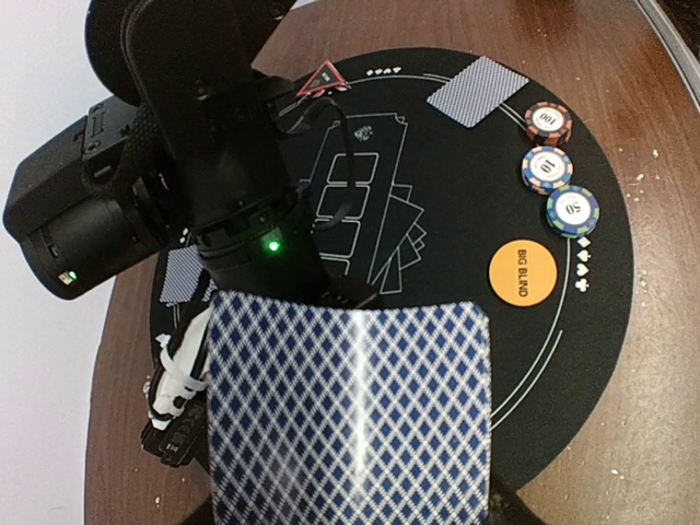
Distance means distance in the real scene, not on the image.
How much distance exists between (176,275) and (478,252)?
31.8 cm

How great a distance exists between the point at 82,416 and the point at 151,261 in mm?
242

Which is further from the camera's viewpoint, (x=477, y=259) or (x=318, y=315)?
(x=477, y=259)

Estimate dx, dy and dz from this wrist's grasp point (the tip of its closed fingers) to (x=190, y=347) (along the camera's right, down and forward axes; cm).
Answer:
(-8.5, -1.7, 7.4)

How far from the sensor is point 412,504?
6.1 centimetres

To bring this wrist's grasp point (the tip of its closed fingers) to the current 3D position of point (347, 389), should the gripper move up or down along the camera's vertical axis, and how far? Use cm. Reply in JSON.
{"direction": "up", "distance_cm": 3.2}

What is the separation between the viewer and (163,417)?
0.513 feet

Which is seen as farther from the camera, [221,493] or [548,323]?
[548,323]

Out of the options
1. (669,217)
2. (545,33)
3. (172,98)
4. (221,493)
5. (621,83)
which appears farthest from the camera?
(545,33)

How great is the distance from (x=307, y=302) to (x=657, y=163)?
293mm

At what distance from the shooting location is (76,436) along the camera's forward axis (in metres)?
0.366

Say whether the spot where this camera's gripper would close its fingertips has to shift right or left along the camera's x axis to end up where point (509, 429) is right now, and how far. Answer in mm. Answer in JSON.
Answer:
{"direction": "right", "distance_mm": 96}

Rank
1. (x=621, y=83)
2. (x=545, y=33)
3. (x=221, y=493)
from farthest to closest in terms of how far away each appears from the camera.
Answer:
1. (x=545, y=33)
2. (x=621, y=83)
3. (x=221, y=493)

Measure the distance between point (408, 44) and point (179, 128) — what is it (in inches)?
14.57

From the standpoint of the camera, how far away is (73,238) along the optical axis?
0.398 feet

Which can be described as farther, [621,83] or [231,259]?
[621,83]

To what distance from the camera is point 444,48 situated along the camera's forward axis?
347 mm

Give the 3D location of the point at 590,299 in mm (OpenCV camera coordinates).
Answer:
(158, 17, 219)

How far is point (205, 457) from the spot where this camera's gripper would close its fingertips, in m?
0.273

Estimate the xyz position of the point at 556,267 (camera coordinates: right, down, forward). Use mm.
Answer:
(138, -4, 235)

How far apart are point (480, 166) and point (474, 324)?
9.57 inches

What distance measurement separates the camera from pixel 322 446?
0.202 ft

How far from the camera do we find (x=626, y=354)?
0.651 feet

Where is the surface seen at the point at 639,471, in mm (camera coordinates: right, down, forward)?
(182, 129, 169)

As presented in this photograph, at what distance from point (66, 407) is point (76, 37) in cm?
52.9

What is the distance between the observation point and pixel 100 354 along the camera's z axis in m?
0.409

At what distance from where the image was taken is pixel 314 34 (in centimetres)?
45.6
